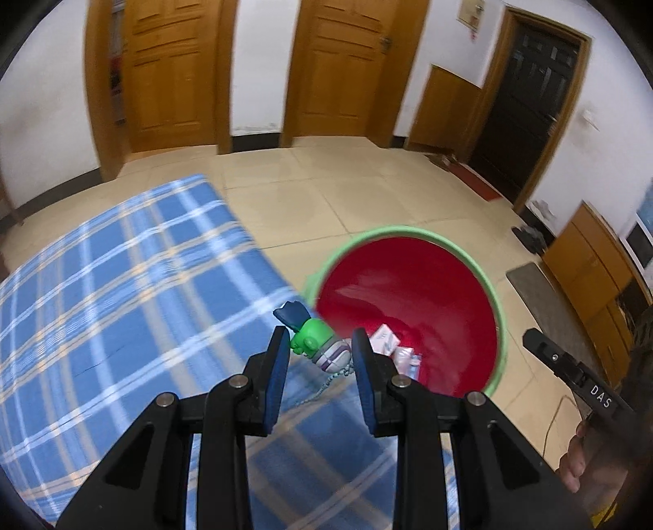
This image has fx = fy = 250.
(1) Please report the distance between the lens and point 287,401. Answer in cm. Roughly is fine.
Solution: 15 cm.
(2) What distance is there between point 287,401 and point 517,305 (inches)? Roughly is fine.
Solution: 53 in.
